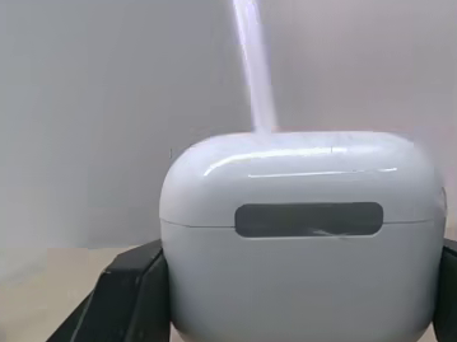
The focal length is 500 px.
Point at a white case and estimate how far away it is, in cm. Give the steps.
Location: (303, 237)
Endpoints: (165, 250), (442, 245)
Span in the image = √((442 - 165)² + (250 - 245)²) = 277 px
True span ≈ 4.7 cm
Depth = focal length × true span / span in the image = 500 × 4.7 / 277 = 8.5 cm
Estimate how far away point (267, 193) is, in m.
0.08
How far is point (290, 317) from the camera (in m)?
0.09
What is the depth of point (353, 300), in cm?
8.6
